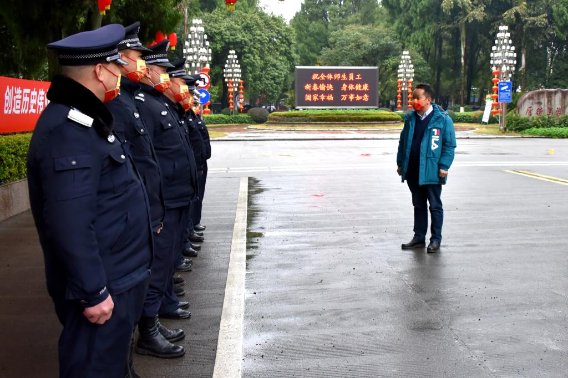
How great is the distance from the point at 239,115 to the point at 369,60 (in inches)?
753

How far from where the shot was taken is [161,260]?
427cm

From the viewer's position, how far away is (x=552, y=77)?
5506 cm

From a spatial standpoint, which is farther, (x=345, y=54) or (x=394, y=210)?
(x=345, y=54)

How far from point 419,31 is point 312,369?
202 feet

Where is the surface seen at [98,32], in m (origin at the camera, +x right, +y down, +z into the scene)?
(-0.85, -0.71, 2.78)

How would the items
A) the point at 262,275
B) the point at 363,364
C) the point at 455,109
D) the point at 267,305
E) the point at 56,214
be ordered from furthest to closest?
1. the point at 455,109
2. the point at 262,275
3. the point at 267,305
4. the point at 363,364
5. the point at 56,214

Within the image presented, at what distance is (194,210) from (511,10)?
51.5 m

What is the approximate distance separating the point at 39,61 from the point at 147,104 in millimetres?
11177

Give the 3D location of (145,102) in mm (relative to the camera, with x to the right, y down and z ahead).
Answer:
(-1033, -646, 4531)

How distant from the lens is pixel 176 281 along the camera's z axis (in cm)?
570

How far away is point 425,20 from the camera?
2408 inches

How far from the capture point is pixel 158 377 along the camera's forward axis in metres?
3.74

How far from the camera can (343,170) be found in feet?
50.9

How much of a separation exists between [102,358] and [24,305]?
2.77 metres

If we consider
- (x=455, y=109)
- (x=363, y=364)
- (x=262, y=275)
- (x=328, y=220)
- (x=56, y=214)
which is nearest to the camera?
(x=56, y=214)

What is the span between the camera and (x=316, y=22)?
79.6m

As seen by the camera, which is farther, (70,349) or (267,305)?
(267,305)

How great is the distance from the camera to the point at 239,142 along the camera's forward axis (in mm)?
29047

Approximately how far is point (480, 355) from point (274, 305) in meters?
1.74

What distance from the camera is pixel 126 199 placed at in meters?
2.82

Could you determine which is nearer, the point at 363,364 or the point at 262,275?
the point at 363,364

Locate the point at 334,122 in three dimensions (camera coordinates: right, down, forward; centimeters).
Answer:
(366, -487, 4438)
